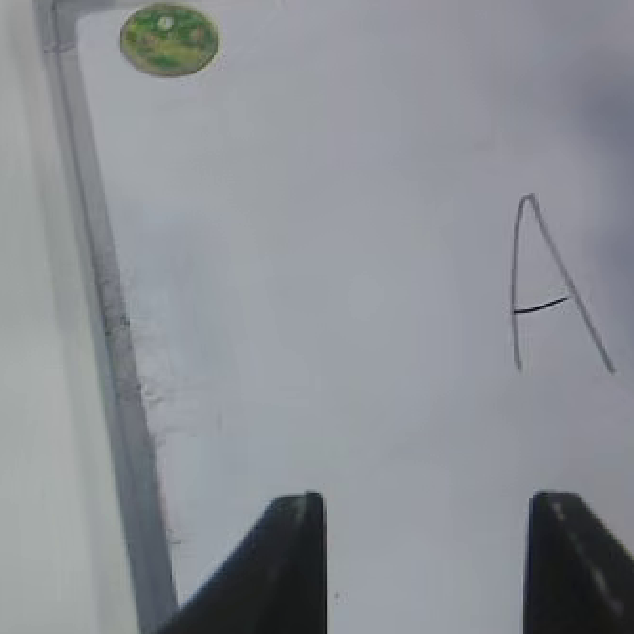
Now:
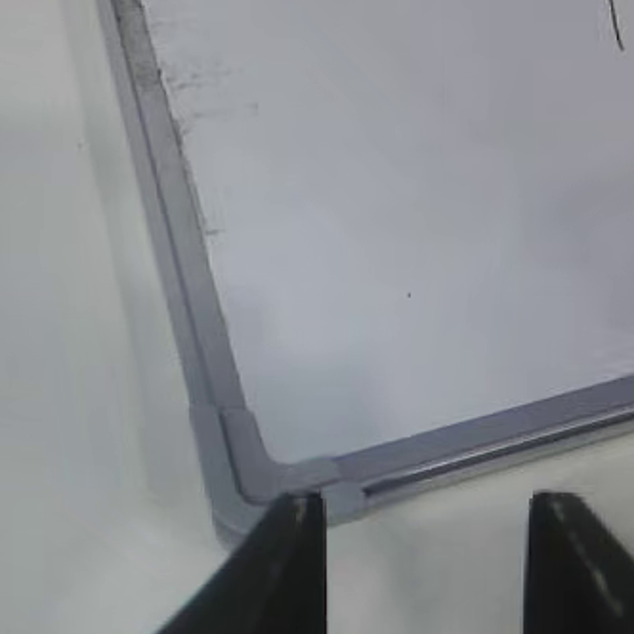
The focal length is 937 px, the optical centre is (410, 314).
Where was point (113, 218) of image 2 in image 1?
[96, 528]
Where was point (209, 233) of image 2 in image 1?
[173, 544]
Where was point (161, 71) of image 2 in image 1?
[141, 386]
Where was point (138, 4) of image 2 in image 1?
[125, 320]
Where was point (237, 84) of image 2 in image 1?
[204, 399]
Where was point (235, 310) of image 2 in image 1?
hidden
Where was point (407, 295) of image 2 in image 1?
[337, 603]
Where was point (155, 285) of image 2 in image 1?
[130, 593]
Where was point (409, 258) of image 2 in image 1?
[340, 569]
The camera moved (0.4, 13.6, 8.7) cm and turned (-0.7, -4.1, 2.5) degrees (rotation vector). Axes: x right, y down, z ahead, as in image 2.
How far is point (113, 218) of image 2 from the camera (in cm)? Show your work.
Match in image 1: (96, 528)
Lens distortion: small
Without the rotation = (96, 528) rotated by (0.7, 4.1, -2.5) degrees = (179, 523)
Disparity in y = 523 - 218 = 305 px
Pixels from centre = 523 - 314 = 209 px
Depth = (focal length * move down - pixels from centre * move ahead) / disparity = (937 * 13.6 - 209 * 8.7) / 305 = (12743.2 - 1818.3) / 305 = 10924.9 / 305 = 35.8 cm
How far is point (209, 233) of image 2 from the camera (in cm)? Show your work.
Match in image 1: (173, 544)
Lens distortion: small
Without the rotation = (173, 544) rotated by (0.7, 4.1, -2.5) degrees = (254, 537)
Disparity in y = 537 - 233 = 304 px
Pixels from centre = 537 - 314 = 223 px
Depth = (focal length * move down - pixels from centre * move ahead) / disparity = (937 * 13.6 - 223 * 8.7) / 304 = (12743.2 - 1940.1) / 304 = 10803.1 / 304 = 35.5 cm
